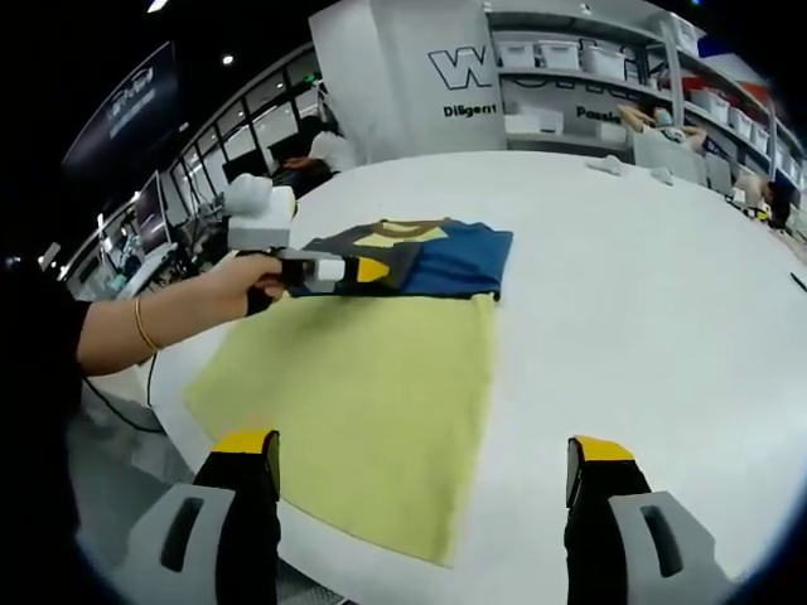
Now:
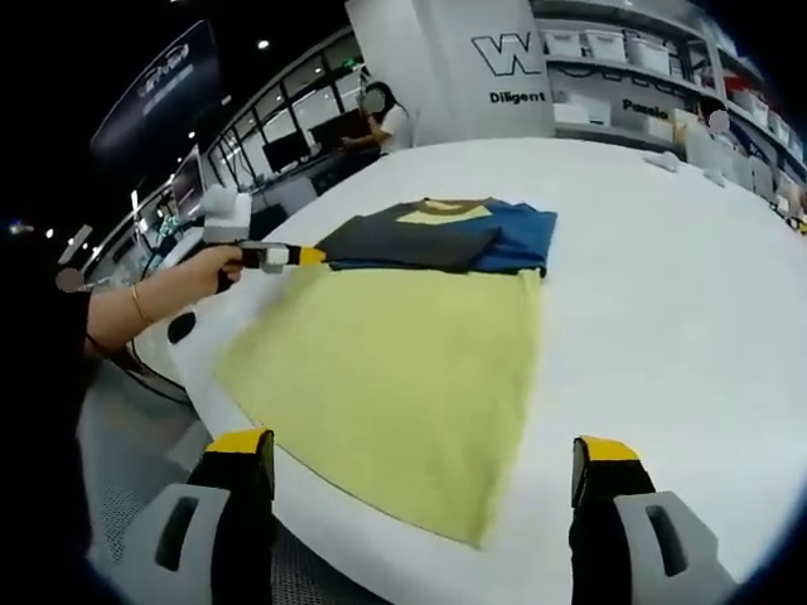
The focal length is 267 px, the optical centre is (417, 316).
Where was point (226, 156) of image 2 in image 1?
[188, 173]
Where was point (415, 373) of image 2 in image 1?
[359, 391]
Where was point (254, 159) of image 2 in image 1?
[214, 177]
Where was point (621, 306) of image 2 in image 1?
[549, 318]
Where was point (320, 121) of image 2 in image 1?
[279, 138]
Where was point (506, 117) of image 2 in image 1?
[459, 131]
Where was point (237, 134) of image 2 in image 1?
[199, 150]
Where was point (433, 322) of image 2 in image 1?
[374, 344]
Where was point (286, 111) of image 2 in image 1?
[247, 127]
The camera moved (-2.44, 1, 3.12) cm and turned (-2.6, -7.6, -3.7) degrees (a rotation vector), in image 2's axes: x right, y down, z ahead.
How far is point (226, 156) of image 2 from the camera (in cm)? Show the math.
Same point in image 1: (188, 173)
Lens distortion: too large to triangulate
Estimated depth ≈ 399.3 cm
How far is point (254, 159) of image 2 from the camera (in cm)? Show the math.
Same point in image 1: (214, 177)
Lens distortion: too large to triangulate
Estimated depth ≈ 388.6 cm
